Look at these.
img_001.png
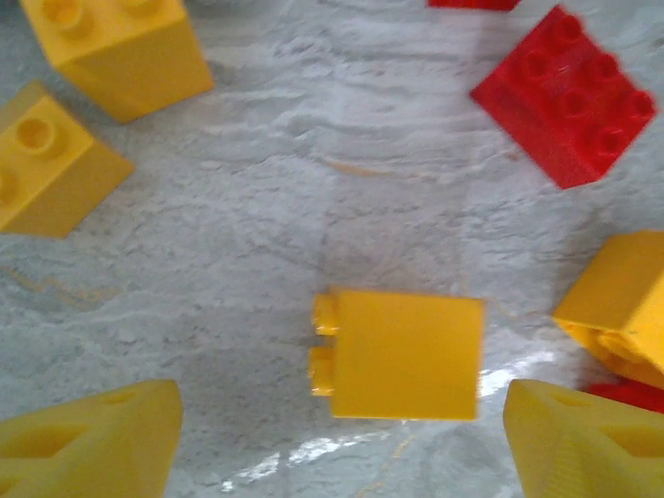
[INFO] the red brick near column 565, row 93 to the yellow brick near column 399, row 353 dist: 92 mm
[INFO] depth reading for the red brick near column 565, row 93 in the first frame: 122 mm
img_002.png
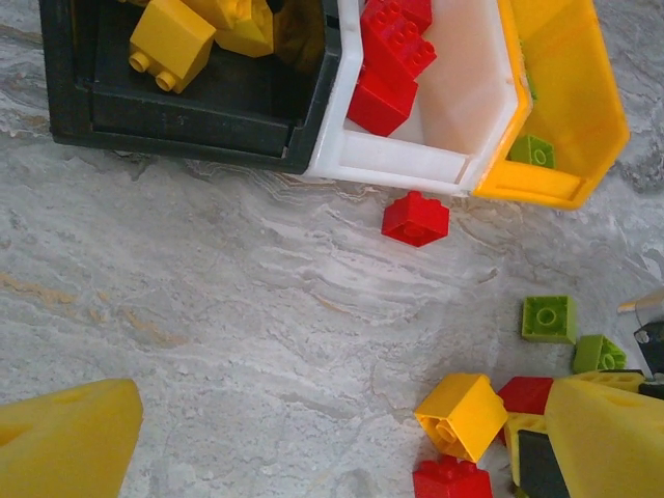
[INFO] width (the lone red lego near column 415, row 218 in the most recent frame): 44 mm
